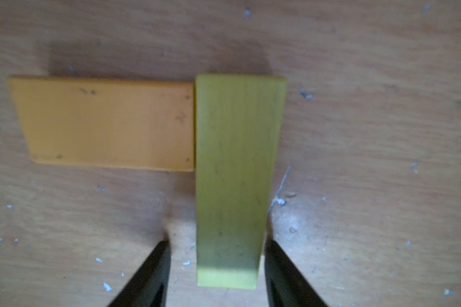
Give me the in-plane correction for aiming the gripper at the orange-yellow block at (85,110). Give it in m.
0.043 m to the left / 0.072 m up

what is distance of the orange-yellow block at (85,110) to the camera
Give it in m.
0.060 m

